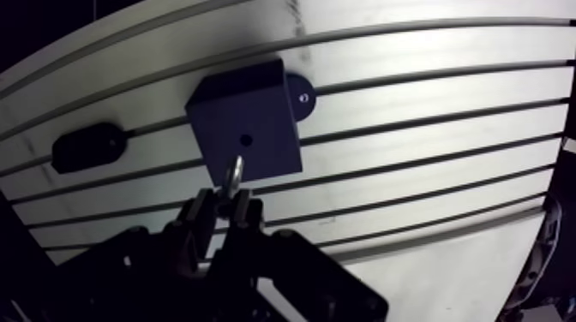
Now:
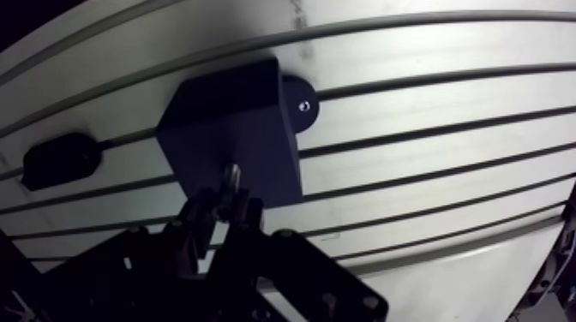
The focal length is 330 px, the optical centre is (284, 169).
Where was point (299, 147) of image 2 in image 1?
[299, 135]
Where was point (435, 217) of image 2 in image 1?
[419, 204]
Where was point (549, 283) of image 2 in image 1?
[537, 275]
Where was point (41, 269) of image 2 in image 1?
[55, 260]
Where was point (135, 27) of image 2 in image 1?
[166, 32]
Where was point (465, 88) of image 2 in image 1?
[438, 85]
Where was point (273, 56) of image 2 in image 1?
[279, 57]
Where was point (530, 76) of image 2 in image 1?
[497, 74]
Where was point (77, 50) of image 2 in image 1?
[113, 49]
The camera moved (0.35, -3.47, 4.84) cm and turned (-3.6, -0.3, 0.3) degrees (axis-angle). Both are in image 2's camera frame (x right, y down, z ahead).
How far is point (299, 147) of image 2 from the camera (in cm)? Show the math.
In image 1: (299, 135)
Lens distortion: small
With the camera's turn undone = (299, 135) rotated by (3.6, 0.3, -0.3) degrees = (301, 114)
Disparity in y = 114 − 147 = -33 px
Pixels from centre = 114 − 169 = -55 px
Depth = (focal length × move down − pixels from centre × move ahead) ÷ disparity = (330 × (-3.47) − (-55) × 4.84) ÷ (-33) = (-1145.1 − (-266.2)) ÷ (-33) = -878.9 ÷ (-33) = 26.6 cm
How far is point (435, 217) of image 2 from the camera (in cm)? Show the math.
In image 1: (419, 204)
Lens distortion: too large to triangulate
Depth by eye ≈ 32.9 cm
